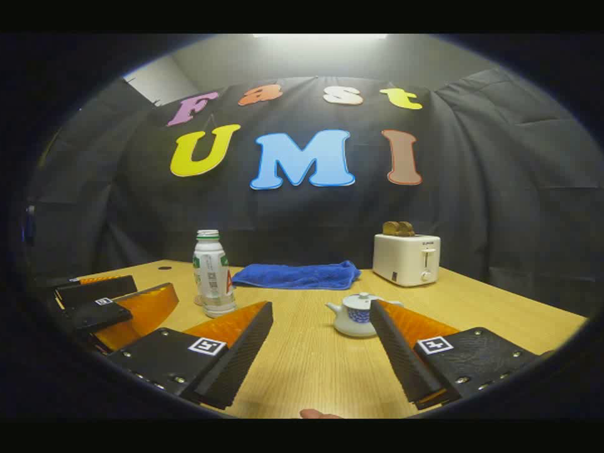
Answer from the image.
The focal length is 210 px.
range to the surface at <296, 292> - 0.458 meters
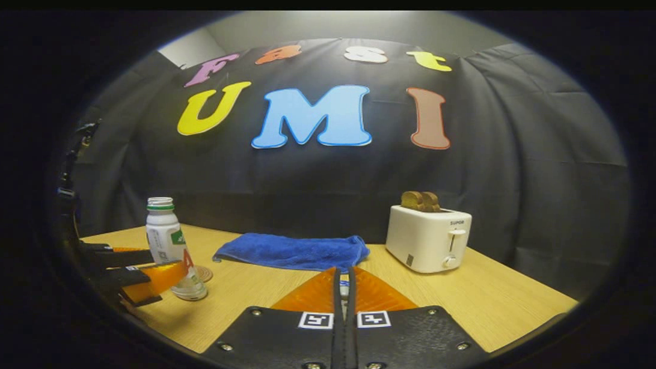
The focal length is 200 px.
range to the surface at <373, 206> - 0.548 meters
